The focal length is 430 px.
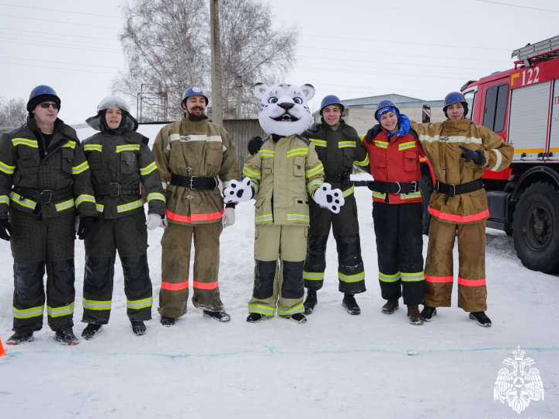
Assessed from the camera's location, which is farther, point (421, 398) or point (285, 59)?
point (285, 59)

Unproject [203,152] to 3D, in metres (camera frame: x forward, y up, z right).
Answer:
(3.80, 0.51, -0.67)

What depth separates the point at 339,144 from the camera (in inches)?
159

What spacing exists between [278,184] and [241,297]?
1432 mm

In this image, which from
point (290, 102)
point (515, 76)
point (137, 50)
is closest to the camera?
point (290, 102)

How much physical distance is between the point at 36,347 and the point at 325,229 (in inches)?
99.7

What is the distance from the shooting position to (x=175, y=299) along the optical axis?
12.2 ft

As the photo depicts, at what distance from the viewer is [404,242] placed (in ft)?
12.8

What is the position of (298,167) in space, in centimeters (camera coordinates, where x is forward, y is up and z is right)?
(378, 37, 17)

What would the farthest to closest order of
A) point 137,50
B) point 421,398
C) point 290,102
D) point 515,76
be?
point 137,50
point 515,76
point 290,102
point 421,398

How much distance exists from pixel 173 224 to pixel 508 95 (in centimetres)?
529

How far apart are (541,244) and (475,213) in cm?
270

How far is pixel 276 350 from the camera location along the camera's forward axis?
3.12 meters

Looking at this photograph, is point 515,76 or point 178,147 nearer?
point 178,147

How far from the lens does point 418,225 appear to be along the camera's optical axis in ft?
12.8

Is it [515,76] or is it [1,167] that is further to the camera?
[515,76]

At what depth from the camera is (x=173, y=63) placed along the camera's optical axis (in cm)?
1893

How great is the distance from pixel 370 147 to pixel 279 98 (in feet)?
3.19

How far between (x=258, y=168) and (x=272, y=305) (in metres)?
1.23

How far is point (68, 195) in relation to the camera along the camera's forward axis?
3.29m

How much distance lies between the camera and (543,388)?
99.7 inches

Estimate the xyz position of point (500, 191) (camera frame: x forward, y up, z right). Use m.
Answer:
(6.71, 0.28, 3.43)

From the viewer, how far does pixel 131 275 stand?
3.51 m
